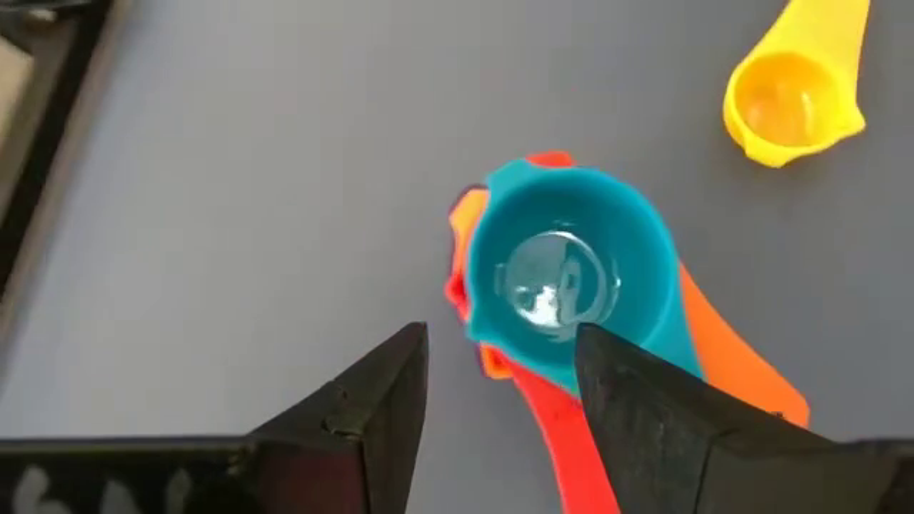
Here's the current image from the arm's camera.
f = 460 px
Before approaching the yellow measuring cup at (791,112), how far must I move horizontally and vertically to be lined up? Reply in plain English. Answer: Correction is 0.130 meters to the right and 0.049 meters up.
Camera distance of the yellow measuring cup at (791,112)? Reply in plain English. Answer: It's roughly 0.194 meters from the lens.
